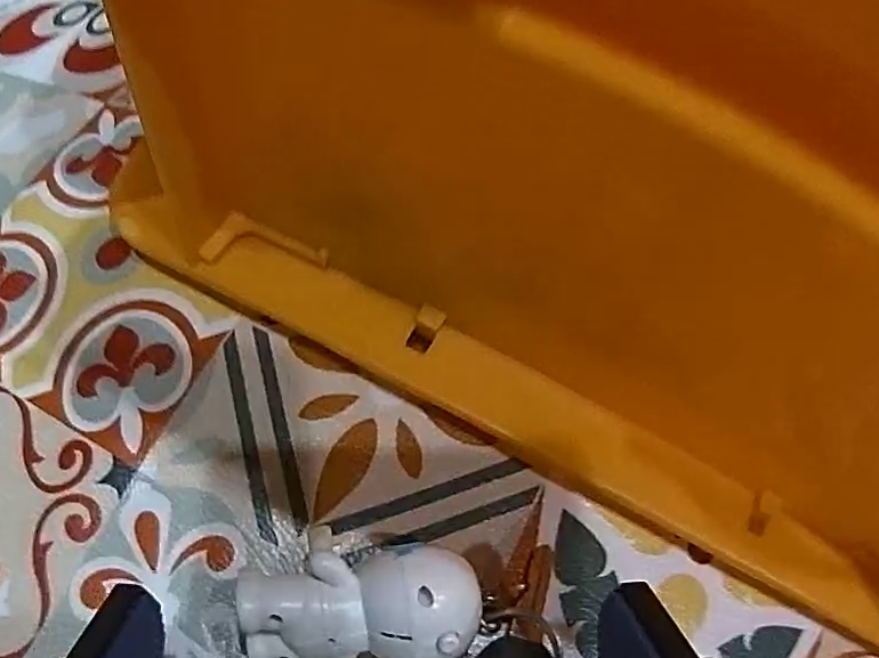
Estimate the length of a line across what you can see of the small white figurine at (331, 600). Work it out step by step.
Physical span: about 5.0 cm
Opposite edges: (238, 604), (481, 595)
Apparent span = sqrt((481 - 238)^2 + (604 - 595)^2) = 243 px
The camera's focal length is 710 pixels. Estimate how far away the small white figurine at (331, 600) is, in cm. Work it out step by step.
Depth = focal length * physical span / apparent span = 710 * 5.0 / 243 = 14.6 cm
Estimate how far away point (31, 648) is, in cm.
15.3
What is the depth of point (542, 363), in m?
0.159
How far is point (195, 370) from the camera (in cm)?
18.1
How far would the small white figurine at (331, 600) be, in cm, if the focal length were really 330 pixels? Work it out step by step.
Depth = focal length * physical span / apparent span = 330 * 5.0 / 243 = 6.8 cm
